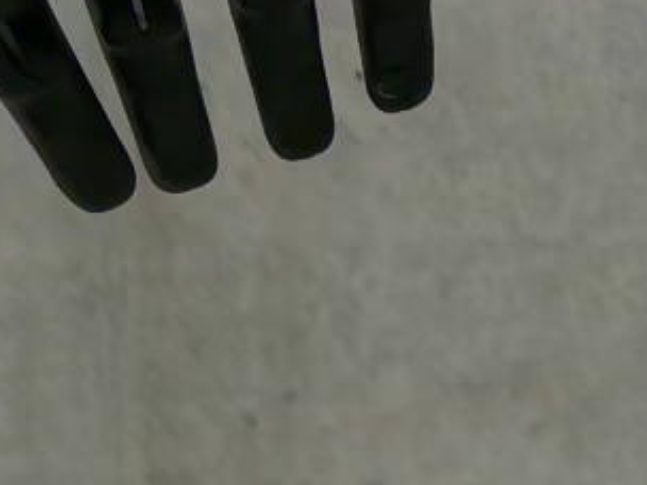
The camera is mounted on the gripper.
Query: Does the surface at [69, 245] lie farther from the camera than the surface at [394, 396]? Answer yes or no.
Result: no
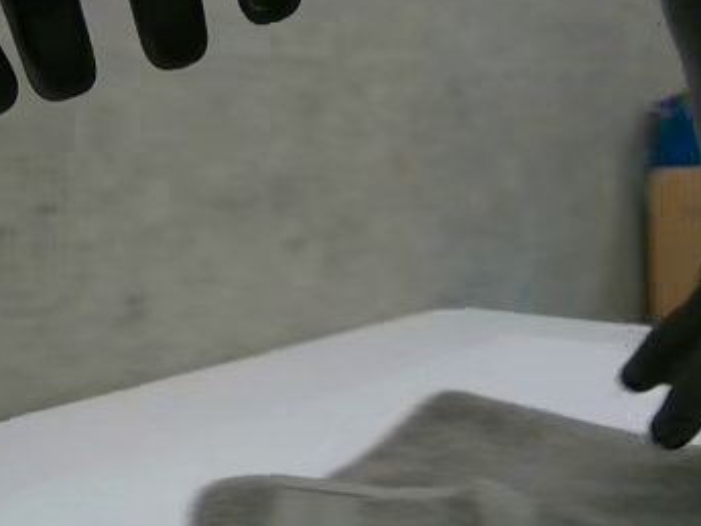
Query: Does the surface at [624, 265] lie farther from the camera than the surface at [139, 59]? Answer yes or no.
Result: yes
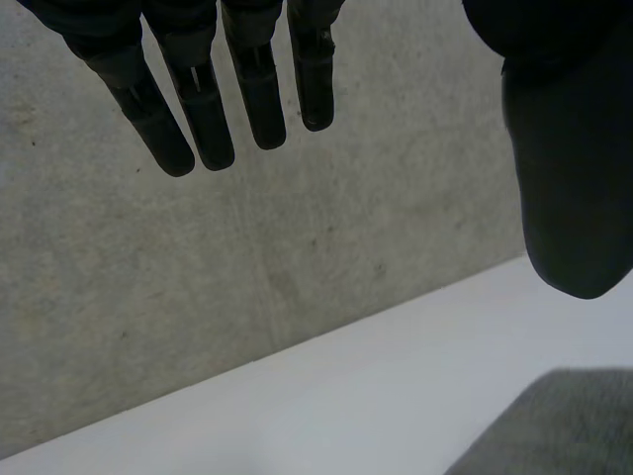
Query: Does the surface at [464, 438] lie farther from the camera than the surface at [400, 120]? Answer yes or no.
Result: no
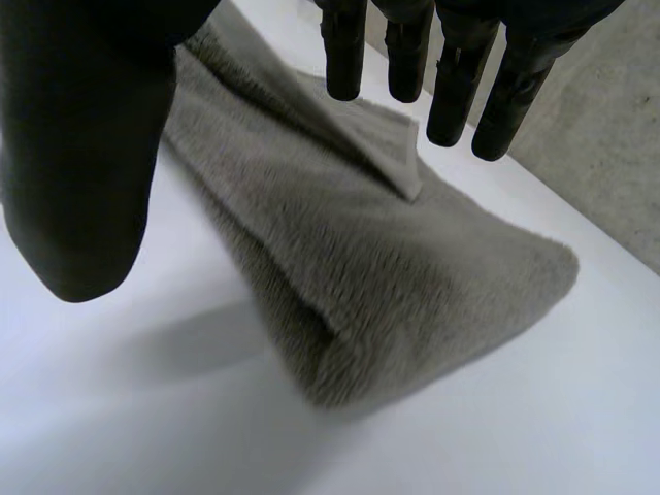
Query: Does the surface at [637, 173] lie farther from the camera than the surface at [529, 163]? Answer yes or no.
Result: no
